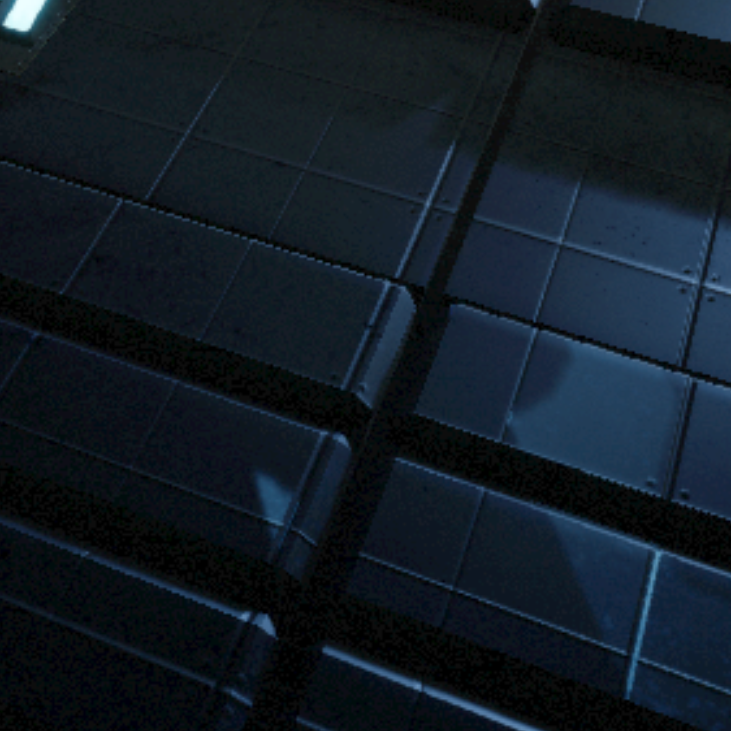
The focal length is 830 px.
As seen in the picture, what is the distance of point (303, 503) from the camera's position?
3.62 m

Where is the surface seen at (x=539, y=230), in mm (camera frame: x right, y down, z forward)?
(933, -715, 4971)

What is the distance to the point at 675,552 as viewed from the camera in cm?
375

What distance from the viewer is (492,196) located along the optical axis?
5086mm

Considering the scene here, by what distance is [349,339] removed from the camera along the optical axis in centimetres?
415

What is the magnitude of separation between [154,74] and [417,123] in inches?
65.6

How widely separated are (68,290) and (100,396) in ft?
2.19

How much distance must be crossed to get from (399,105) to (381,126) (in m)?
0.22

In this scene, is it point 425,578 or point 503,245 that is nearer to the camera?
point 425,578

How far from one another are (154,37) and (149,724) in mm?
4375

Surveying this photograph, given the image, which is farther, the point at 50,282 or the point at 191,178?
the point at 191,178

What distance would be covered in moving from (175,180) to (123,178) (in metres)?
0.30

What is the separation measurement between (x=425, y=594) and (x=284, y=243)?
219 centimetres

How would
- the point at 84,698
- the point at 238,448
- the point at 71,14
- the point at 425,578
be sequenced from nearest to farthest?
the point at 84,698, the point at 425,578, the point at 238,448, the point at 71,14

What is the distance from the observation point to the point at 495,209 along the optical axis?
5031mm

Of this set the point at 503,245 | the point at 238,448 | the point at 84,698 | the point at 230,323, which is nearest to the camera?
the point at 84,698

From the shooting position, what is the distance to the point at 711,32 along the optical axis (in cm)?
572

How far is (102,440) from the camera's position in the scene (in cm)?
368

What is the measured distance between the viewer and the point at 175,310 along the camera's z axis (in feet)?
13.6

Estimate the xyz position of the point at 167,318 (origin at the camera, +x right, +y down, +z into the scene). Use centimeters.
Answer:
(-99, -22, 410)

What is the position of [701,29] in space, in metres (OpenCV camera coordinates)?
(1.97, -1.97, 5.72)

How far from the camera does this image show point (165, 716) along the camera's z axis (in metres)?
3.03

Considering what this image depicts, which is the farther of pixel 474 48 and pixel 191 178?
pixel 474 48
